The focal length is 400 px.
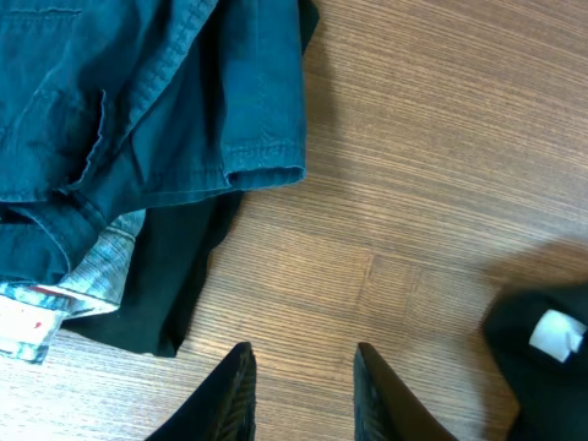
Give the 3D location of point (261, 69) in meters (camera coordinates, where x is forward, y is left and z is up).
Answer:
(0.197, 0.016, 0.075)

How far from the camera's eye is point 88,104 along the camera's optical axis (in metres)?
0.151

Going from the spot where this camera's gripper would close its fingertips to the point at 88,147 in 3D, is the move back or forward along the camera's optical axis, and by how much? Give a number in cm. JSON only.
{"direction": "forward", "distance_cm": 5.8}

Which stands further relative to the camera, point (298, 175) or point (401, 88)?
point (401, 88)

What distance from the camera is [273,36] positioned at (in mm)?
200

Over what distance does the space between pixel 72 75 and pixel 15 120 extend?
0.140 ft

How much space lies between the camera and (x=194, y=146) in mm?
197

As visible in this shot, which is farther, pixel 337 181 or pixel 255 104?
pixel 337 181

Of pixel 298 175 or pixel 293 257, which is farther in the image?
pixel 293 257

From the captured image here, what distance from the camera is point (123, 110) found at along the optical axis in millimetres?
161

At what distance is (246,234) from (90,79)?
144 mm

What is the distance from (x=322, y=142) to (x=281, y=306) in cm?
11.7

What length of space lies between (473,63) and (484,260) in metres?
0.144

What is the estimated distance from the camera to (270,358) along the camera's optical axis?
27.4 cm

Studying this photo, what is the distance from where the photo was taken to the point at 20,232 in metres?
0.166

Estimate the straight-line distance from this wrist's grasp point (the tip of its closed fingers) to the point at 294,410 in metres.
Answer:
0.206

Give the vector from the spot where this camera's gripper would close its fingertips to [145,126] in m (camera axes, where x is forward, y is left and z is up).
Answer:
(0.075, 0.065, 0.074)

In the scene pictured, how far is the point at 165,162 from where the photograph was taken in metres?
0.183

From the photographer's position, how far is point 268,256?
0.896ft

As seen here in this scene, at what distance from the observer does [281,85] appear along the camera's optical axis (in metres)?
0.196

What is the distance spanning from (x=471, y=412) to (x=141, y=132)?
29.0 cm

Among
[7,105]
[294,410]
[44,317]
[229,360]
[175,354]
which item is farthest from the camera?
[294,410]

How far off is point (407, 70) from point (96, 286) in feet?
0.792

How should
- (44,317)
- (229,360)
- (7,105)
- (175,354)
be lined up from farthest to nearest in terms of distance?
1. (175,354)
2. (44,317)
3. (7,105)
4. (229,360)

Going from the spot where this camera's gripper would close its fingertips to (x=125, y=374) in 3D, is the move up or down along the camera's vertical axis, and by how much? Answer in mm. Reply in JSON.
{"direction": "down", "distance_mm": 68}

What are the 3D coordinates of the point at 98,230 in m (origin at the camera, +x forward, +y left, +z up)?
(0.167, 0.081, -0.004)

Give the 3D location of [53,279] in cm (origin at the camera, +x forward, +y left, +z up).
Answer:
(17.5, 10.4, -2.6)
